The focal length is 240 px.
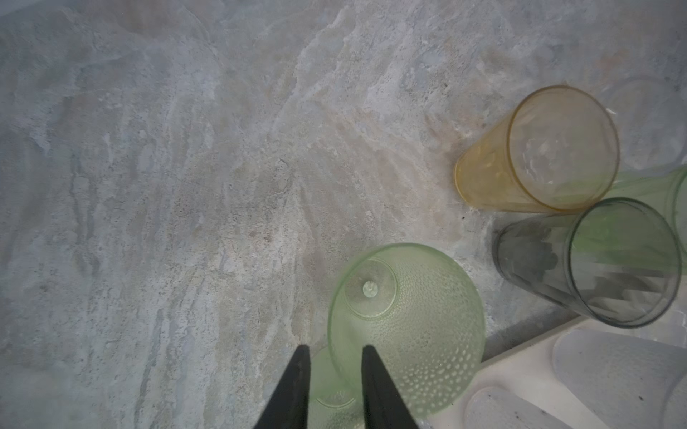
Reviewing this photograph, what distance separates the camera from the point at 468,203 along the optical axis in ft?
0.726

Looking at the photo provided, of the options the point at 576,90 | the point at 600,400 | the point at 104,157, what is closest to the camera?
the point at 576,90

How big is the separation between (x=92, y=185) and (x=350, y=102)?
9.21 inches

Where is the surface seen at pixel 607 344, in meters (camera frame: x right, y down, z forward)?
(0.205, 0.088, 0.183)

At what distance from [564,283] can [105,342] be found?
339 millimetres

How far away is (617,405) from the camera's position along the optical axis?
0.522 ft

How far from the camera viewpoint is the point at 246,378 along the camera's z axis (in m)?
0.204

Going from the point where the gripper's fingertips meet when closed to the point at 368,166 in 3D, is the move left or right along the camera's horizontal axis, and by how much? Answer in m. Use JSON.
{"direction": "right", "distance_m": 0.028}

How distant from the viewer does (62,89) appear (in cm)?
20.9

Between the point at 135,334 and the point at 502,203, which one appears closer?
the point at 502,203

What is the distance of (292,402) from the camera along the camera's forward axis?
0.215ft

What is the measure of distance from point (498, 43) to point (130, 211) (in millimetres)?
370

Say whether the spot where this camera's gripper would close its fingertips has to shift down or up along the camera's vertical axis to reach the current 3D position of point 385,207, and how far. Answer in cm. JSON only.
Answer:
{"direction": "up", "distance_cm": 6.1}

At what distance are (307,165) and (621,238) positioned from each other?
236mm

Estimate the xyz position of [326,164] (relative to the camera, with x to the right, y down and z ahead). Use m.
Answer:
(-0.011, -0.046, 0.219)

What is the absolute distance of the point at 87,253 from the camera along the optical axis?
0.203 meters

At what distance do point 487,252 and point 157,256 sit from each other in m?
0.292

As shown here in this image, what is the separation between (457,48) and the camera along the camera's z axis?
0.232 meters

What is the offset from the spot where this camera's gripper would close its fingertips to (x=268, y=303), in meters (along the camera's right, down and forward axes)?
(-0.060, 0.017, 0.115)

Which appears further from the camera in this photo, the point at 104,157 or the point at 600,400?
the point at 104,157

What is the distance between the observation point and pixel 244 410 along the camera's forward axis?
0.203 metres

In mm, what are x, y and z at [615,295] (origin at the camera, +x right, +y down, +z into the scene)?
(192, 49, 167)

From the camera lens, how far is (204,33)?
0.219 metres

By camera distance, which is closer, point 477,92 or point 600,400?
point 600,400

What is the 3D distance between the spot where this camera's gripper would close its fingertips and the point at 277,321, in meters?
0.129

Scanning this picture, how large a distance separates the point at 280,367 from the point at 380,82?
25.5cm

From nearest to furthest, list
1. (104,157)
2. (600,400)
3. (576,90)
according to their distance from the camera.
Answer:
(576,90) < (600,400) < (104,157)
